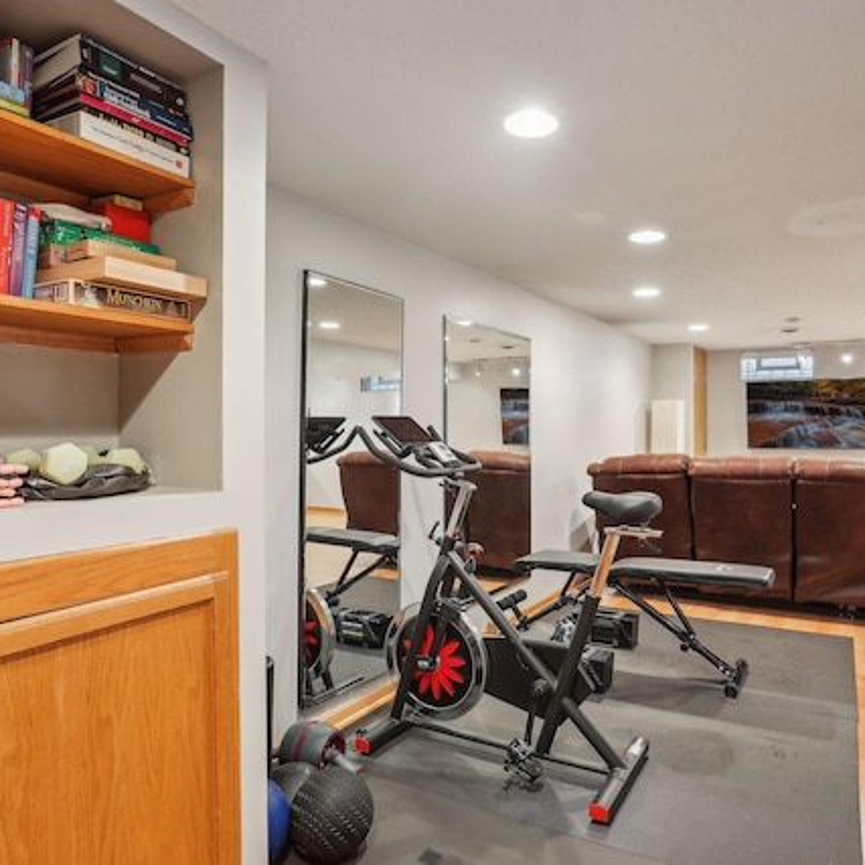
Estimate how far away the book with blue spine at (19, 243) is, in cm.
150.0
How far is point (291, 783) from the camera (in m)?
2.154
